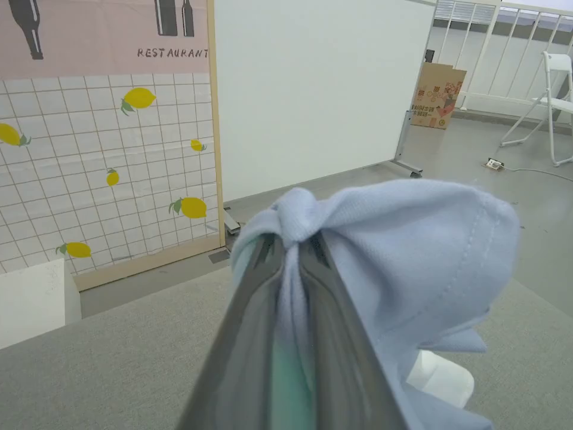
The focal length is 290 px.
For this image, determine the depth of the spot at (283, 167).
129.8 centimetres
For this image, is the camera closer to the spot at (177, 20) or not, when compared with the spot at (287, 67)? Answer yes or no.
yes
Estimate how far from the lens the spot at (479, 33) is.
260.2 centimetres
